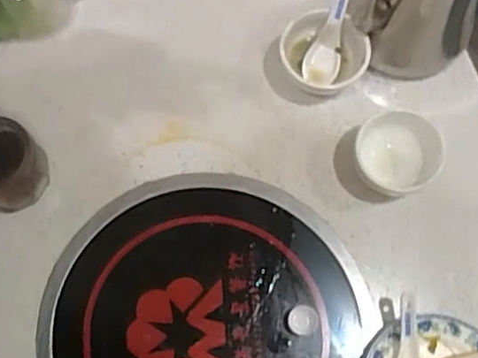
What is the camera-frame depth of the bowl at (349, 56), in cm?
69.4
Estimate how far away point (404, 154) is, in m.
0.642
